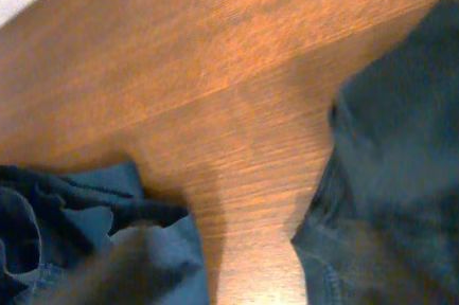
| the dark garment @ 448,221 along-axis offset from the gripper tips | 0.073 m |
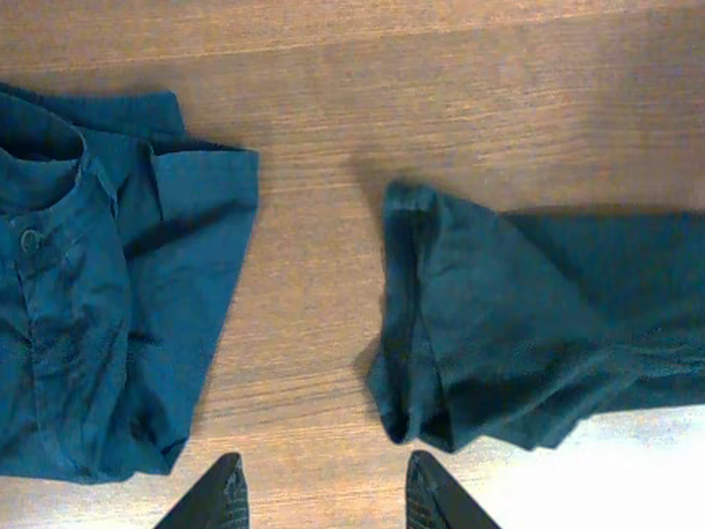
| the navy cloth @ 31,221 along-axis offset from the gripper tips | 0.241 m |
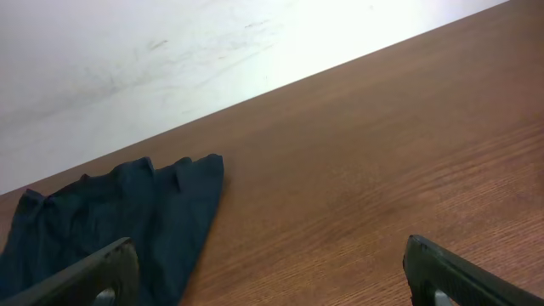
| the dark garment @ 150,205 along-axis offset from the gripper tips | 0.196 m |
